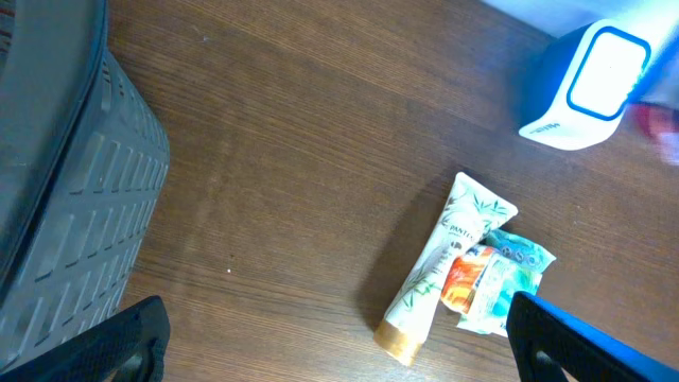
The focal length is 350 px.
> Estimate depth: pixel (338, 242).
0.385 meters
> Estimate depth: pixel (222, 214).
0.360 meters
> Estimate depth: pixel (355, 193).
0.390 meters
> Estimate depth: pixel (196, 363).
0.352 meters
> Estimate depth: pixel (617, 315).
0.461 meters
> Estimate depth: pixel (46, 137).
0.085 meters
